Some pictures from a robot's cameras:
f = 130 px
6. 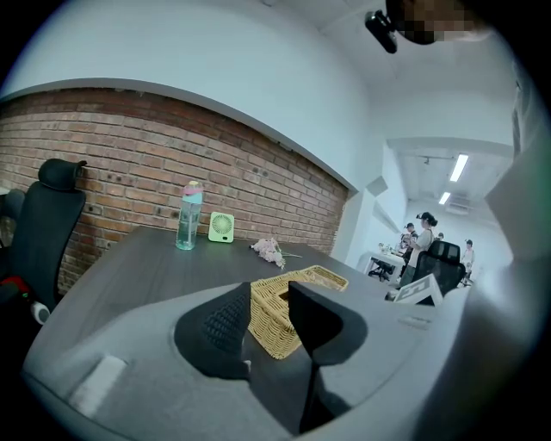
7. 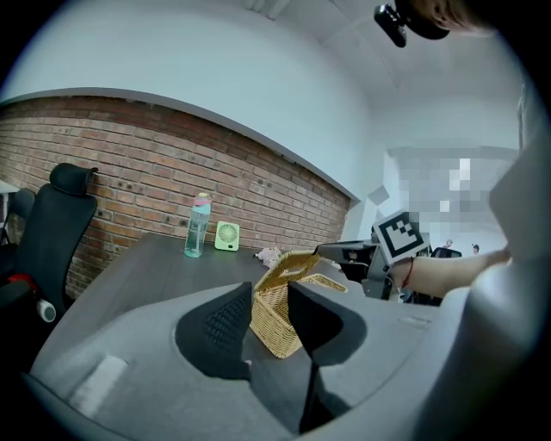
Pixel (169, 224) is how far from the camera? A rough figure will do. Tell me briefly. Pixel (169, 224) is at a depth of 60 cm.
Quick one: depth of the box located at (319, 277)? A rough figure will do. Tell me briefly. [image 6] The depth at the box located at (319, 277) is 36 cm.
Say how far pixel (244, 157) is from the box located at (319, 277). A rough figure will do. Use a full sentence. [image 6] The real-world distance between pixel (244, 157) and the box located at (319, 277) is approximately 73 cm.
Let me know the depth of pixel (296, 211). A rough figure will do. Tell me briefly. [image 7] The camera sees pixel (296, 211) at a depth of 103 cm.
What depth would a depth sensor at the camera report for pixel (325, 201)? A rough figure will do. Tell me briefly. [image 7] Judging by eye, pixel (325, 201) is 120 cm from the camera.
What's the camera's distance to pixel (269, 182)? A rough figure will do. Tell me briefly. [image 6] Measured from the camera, pixel (269, 182) is 85 cm away.
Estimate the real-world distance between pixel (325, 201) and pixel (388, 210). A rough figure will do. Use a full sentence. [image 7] Measured in 3D, the distance from pixel (325, 201) to pixel (388, 210) is 194 cm.
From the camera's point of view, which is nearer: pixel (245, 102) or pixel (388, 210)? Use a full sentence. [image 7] Comparing how far pixel (245, 102) and pixel (388, 210) are from the camera, the nearer is pixel (245, 102).
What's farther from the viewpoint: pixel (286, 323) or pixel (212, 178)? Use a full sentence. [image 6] Between pixel (286, 323) and pixel (212, 178), the one lying at greater depth is pixel (212, 178).
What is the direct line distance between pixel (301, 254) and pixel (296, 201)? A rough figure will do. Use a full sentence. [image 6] The direct distance between pixel (301, 254) and pixel (296, 201) works out to 42 cm.
